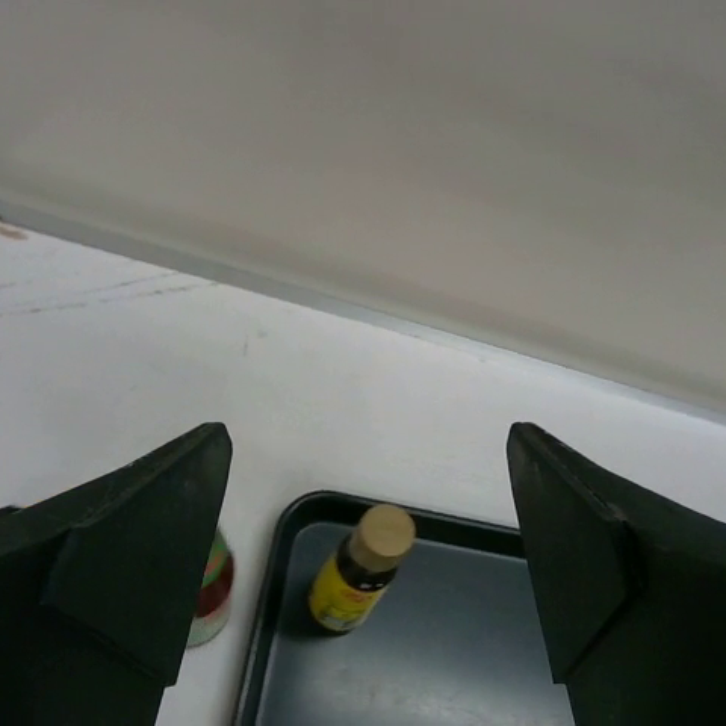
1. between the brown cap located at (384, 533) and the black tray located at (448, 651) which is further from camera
The black tray.
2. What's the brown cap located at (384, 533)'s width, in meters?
~0.027 meters.
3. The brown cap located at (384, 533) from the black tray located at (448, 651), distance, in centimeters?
~17.6 centimeters.
